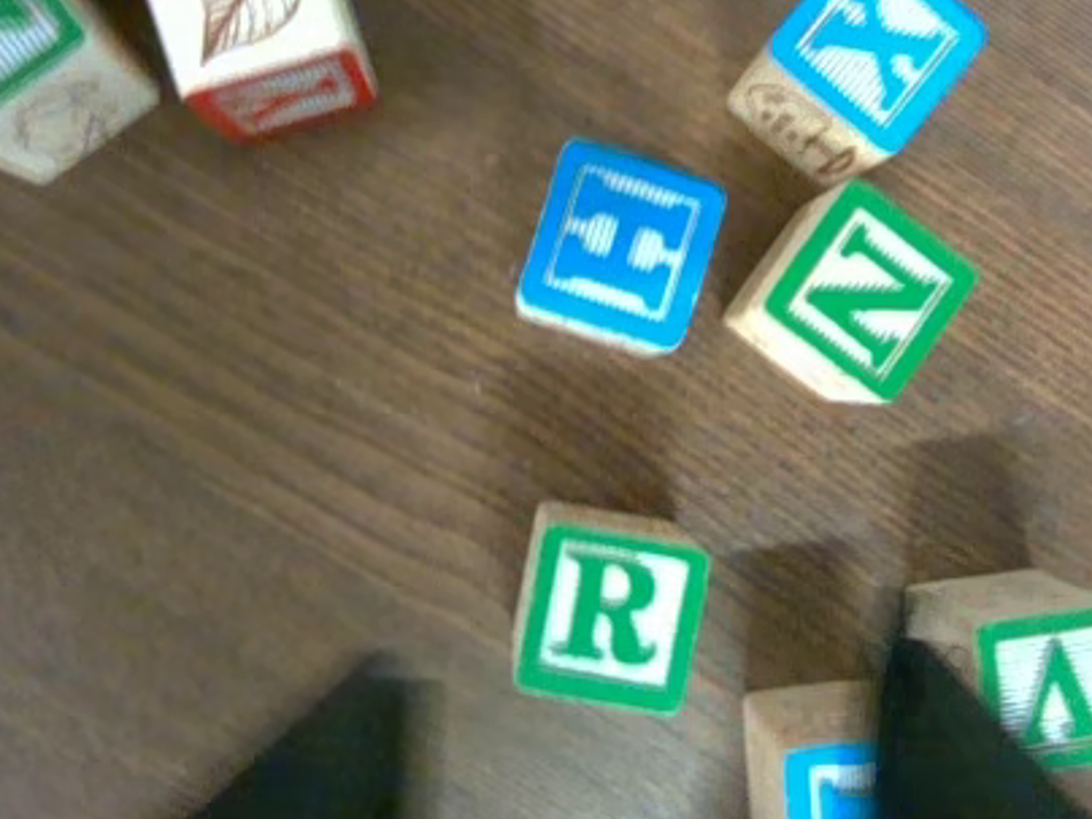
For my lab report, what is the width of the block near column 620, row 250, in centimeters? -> about 2.9 centimeters
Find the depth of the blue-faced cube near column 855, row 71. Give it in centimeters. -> about 15.7 centimeters
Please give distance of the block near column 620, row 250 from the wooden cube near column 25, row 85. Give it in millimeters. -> about 104 millimeters
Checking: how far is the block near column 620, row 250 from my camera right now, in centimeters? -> about 15.3 centimeters
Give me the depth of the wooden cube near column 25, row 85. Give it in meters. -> about 0.146 meters
